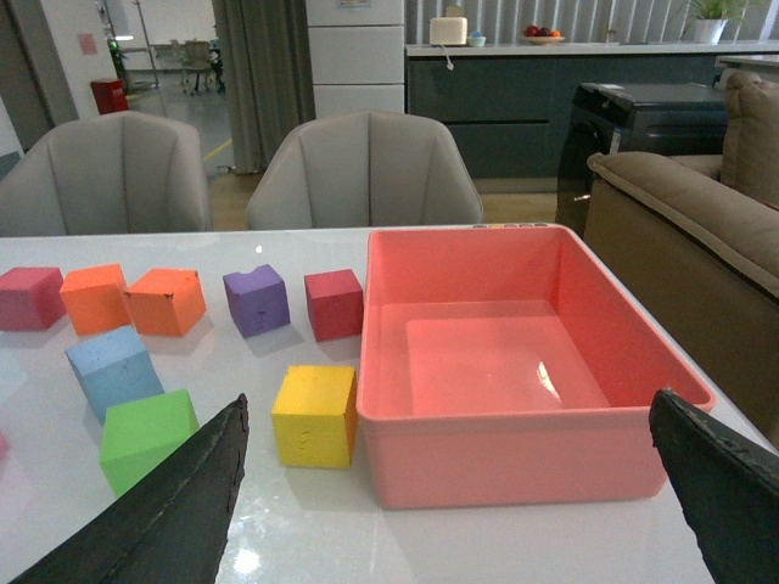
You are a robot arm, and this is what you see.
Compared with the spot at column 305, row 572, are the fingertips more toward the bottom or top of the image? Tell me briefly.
The fingertips are closer to the top edge than the spot at column 305, row 572.
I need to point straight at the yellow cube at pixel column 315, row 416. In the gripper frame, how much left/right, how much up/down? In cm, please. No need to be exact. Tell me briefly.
You'd move 7 centimetres left and 20 centimetres down.
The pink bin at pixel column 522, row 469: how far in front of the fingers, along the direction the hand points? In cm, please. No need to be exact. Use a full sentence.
Along the tool axis, the pink bin at pixel column 522, row 469 sits beyond the tool tip by 16 centimetres.
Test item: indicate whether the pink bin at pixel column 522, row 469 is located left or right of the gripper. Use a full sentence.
Horizontally, the pink bin at pixel column 522, row 469 is offset from the gripper to the right.
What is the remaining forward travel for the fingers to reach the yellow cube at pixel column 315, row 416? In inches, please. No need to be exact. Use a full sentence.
The axial distance from the jaws to the yellow cube at pixel column 315, row 416 is 8 inches.
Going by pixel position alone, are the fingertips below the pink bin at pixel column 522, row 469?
No.
